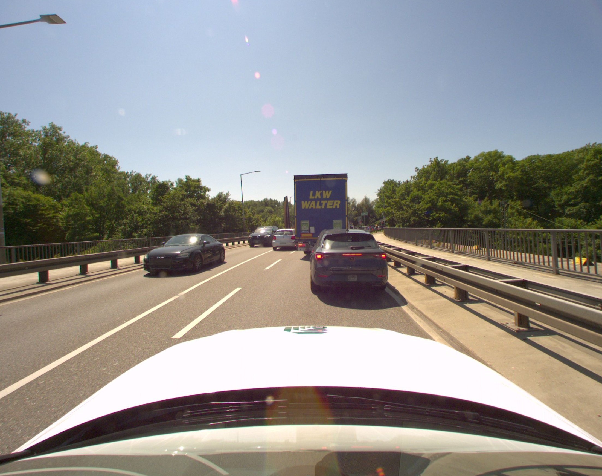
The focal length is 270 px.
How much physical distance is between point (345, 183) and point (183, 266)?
788 cm

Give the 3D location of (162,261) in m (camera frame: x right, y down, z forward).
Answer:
(-4.77, 0.79, 9.19)

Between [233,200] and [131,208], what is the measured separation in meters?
17.4

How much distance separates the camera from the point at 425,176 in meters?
65.4

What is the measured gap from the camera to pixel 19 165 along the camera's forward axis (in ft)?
143

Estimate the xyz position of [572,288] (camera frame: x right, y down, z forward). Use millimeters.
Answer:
(4828, 879, 4755)

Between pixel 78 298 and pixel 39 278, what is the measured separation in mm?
3903

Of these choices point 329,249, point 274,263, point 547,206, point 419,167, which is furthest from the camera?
point 419,167

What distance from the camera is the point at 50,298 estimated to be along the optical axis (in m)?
6.22

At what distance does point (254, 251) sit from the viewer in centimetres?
1787

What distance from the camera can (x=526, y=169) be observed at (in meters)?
56.4

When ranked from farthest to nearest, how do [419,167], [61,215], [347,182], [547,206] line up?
[419,167], [547,206], [61,215], [347,182]

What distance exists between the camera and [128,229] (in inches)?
1444

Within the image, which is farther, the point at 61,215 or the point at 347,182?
the point at 61,215

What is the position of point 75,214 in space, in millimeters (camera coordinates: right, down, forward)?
(-30007, -3102, 35278)

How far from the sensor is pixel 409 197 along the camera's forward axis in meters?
48.1

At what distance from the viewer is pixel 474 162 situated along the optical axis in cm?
5892

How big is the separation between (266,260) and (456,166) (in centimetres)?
6374

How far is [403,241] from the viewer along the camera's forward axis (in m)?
19.4

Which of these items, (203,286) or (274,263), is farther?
(274,263)

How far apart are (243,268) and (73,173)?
67.1m

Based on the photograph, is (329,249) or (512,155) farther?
(512,155)

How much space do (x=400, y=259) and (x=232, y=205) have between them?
28.9m
